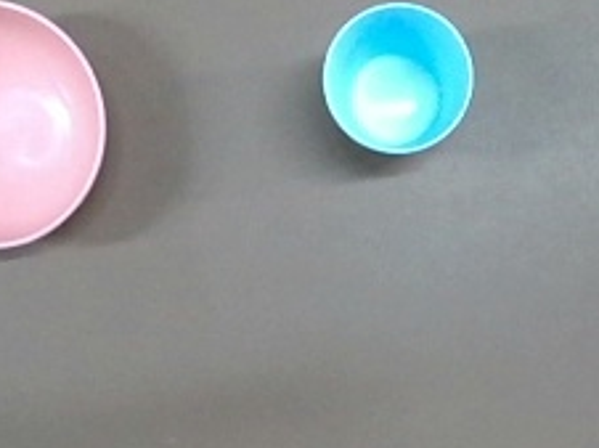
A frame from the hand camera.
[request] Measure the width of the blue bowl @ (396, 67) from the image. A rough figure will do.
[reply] Roughly 0.08 m.
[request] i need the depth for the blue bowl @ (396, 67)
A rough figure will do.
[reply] The blue bowl @ (396, 67) sits about 0.60 m away.
